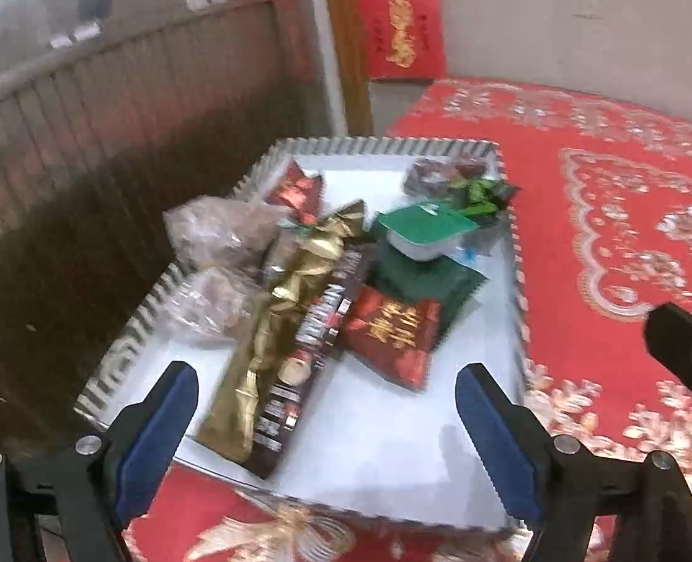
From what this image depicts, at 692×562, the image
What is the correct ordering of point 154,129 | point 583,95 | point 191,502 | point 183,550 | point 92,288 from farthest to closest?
point 583,95 > point 154,129 > point 92,288 > point 191,502 > point 183,550

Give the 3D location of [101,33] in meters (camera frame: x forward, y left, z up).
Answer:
(0.264, 0.246, 0.250)

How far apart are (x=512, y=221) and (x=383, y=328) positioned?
0.119 m

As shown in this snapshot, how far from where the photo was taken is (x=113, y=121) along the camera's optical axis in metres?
0.325

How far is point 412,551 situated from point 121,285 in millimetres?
399

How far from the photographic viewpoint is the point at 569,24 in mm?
494

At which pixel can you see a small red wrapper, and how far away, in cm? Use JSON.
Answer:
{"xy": [298, 193], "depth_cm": 31.2}

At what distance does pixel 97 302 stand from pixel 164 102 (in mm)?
247

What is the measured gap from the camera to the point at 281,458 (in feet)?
0.546

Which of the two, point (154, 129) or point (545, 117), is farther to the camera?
point (545, 117)

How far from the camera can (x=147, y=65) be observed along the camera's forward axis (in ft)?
1.113

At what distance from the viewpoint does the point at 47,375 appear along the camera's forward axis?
0.990 feet

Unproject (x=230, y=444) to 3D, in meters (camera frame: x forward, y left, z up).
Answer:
(0.162, 0.054, -0.078)

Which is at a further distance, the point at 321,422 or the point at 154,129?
the point at 154,129

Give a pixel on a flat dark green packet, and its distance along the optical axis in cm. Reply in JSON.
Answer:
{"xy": [430, 281], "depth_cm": 22.6}

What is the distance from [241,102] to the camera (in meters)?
0.504

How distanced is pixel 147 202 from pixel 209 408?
313 millimetres

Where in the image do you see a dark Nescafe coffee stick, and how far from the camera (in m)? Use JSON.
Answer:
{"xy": [314, 351], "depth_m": 0.194}

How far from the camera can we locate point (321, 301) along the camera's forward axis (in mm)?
213

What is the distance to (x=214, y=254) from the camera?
23.3 cm
